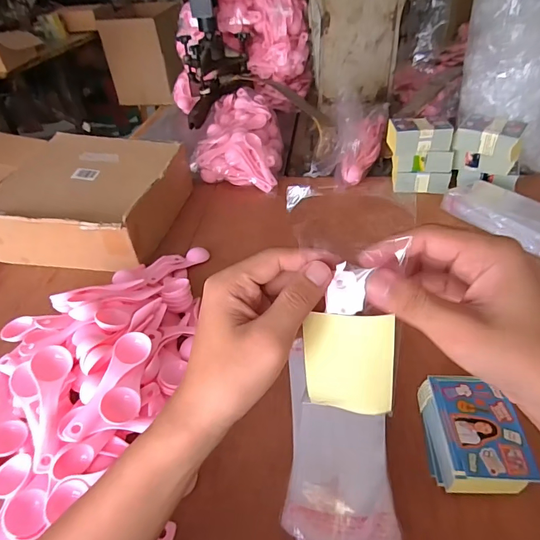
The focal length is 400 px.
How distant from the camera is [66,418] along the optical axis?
37.6cm

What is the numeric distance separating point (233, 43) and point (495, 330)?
118.1 centimetres

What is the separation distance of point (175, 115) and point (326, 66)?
466 mm

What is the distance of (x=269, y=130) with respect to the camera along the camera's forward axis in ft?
2.94

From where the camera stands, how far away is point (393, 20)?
2.863 feet

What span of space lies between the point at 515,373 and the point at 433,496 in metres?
0.21

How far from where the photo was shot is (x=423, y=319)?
213 millimetres

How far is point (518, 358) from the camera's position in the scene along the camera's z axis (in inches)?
7.74

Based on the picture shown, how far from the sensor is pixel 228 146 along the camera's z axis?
30.69 inches

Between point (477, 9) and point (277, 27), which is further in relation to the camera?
point (277, 27)

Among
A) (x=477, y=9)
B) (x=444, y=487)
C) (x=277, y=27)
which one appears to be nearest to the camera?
(x=444, y=487)

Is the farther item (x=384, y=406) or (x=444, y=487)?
(x=444, y=487)

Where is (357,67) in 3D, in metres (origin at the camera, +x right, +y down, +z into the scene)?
(0.207, -0.479, 0.938)

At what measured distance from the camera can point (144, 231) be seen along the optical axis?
59.8cm

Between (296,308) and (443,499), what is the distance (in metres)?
0.25

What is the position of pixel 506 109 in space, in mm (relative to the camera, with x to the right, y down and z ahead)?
(397, -271, 668)

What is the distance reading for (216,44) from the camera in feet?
3.35

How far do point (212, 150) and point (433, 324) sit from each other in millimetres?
663

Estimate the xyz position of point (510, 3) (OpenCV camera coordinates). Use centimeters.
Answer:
(35.3, -39.2, 58.3)

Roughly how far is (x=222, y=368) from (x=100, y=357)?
22.5 centimetres

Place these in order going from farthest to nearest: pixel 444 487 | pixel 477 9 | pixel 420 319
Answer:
pixel 477 9 → pixel 444 487 → pixel 420 319

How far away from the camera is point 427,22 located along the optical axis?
99.2 centimetres
